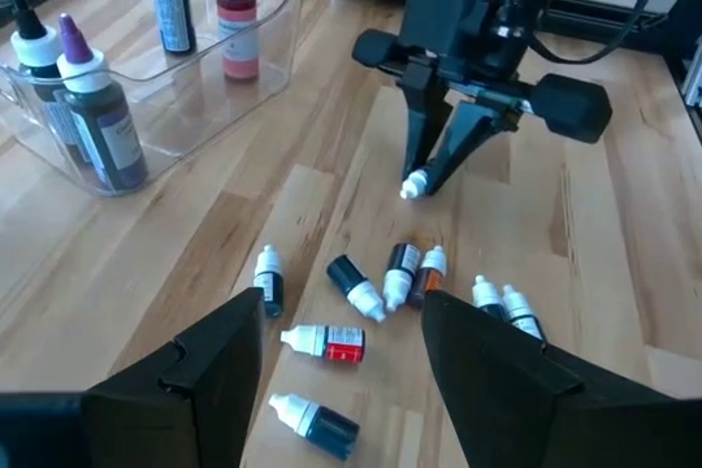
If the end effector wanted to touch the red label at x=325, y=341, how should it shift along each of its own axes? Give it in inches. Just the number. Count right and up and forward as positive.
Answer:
(-0.1, -3.3, 4.4)
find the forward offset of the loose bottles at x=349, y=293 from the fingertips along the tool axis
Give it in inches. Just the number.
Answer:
5.6
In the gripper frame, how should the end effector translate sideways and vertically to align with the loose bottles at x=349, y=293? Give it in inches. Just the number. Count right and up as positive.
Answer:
(0.5, -2.7)
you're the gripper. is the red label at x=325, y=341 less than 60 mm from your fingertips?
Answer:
No
